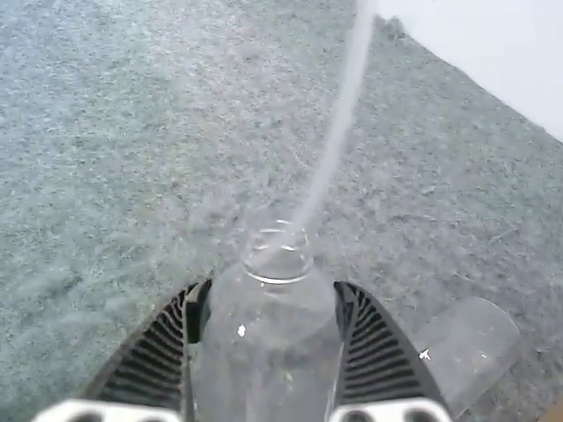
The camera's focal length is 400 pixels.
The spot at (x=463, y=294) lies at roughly 10 inches from the camera.
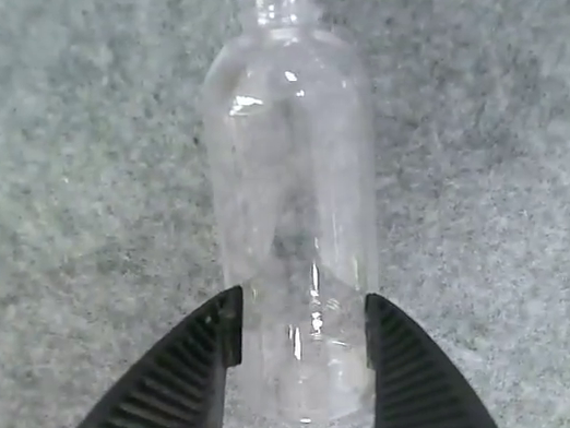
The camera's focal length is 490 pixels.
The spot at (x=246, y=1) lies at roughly 5 inches from the camera.
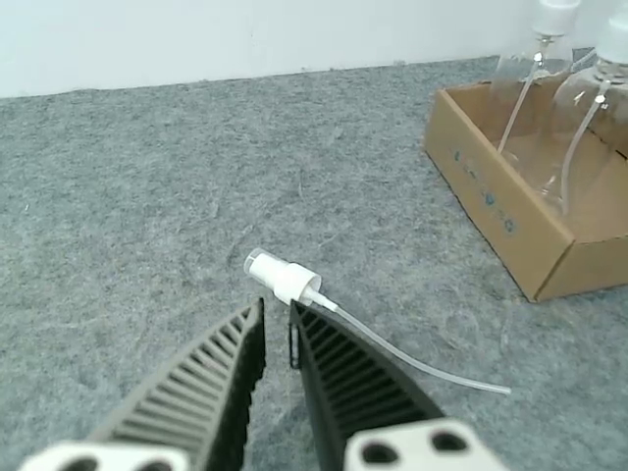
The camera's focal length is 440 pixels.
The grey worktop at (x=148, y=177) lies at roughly 14 inches from the camera.
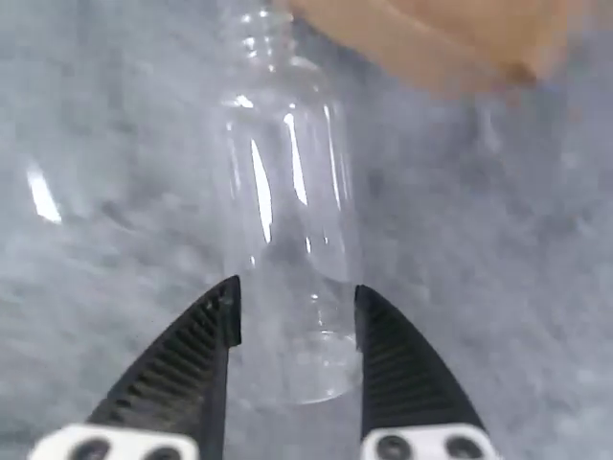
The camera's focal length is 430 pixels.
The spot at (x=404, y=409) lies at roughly 3 inches from the camera.
